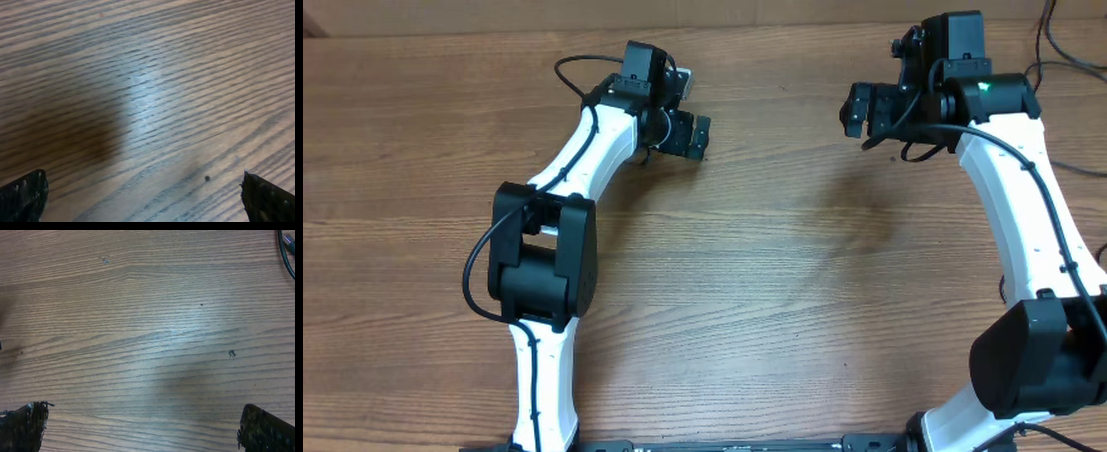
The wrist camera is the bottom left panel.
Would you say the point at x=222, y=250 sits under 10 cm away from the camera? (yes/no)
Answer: no
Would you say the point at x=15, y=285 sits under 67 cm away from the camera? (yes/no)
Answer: yes
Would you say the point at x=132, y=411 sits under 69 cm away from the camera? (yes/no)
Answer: yes
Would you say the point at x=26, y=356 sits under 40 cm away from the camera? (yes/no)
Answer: yes
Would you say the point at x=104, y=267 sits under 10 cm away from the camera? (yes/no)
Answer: no
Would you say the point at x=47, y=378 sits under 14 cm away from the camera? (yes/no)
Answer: no
